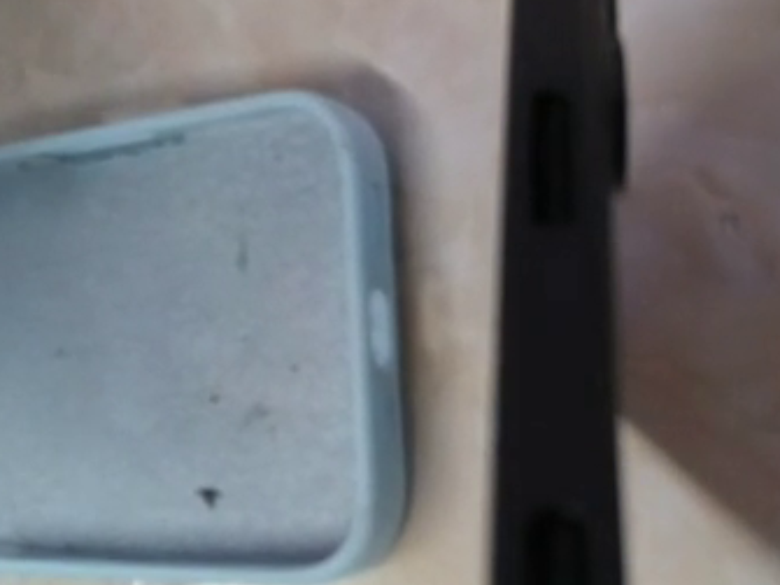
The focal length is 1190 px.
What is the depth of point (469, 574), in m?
0.168
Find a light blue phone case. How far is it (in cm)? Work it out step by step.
Position in the image: (131, 371)
Edge pixels: (103, 129), (103, 574)
Size in the image = 574 − 129 = 445 px
Real size ≈ 7.9 cm
Depth = focal length × real size ÷ size in the image = 1190 × 7.9 ÷ 445 = 21.1 cm
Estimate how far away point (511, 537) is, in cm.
6.5
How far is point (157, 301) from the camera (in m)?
0.197
